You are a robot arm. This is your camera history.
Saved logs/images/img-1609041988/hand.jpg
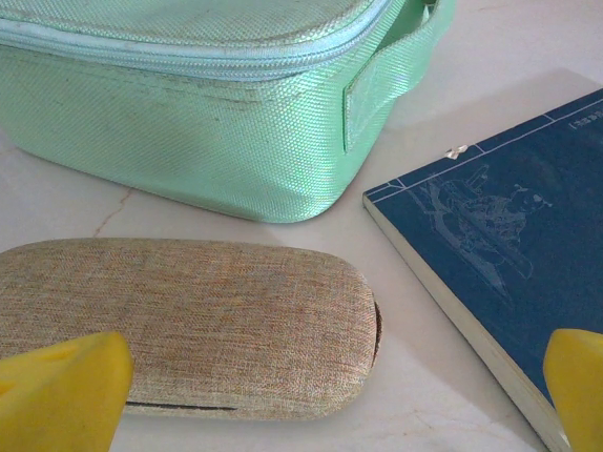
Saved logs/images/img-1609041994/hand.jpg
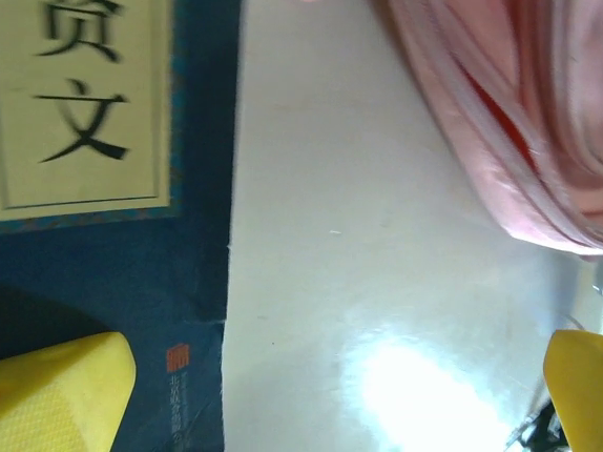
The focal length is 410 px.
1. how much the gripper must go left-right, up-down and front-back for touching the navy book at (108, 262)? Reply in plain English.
The fingertips will meet the navy book at (108, 262) after a gripper-frame move of 5.3 centimetres to the left, 1.7 centimetres up and 0.9 centimetres forward.
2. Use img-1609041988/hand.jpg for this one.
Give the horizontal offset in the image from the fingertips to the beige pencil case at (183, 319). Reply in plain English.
With respect to the gripper tips, the lateral displacement of the beige pencil case at (183, 319) is 5.6 centimetres to the left.
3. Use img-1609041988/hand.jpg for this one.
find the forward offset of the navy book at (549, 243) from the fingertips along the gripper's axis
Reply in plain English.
Depth-wise, along the approach, the navy book at (549, 243) lies in front of the fingers by 7.6 centimetres.
